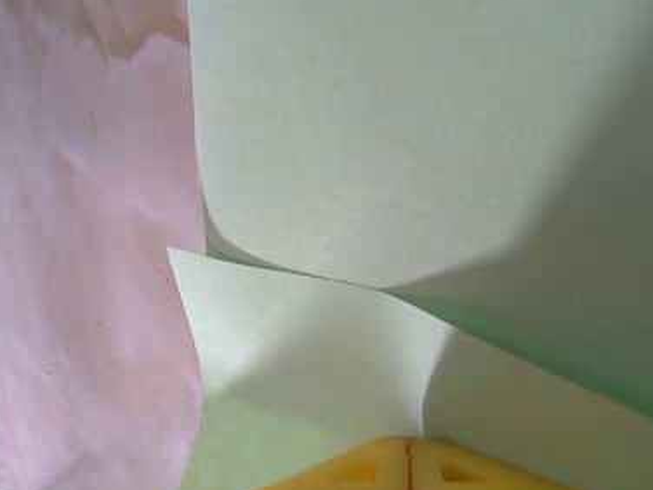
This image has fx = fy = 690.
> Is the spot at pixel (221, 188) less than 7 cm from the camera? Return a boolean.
false
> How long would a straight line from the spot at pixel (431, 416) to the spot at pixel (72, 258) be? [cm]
I get 10.9 cm.
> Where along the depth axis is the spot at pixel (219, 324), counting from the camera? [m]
Estimated at 0.121 m.
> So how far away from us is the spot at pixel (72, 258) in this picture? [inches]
Estimated at 6.6 in.
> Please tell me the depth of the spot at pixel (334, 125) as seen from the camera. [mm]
Its depth is about 88 mm.
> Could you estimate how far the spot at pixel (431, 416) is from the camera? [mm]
Looks like 89 mm.
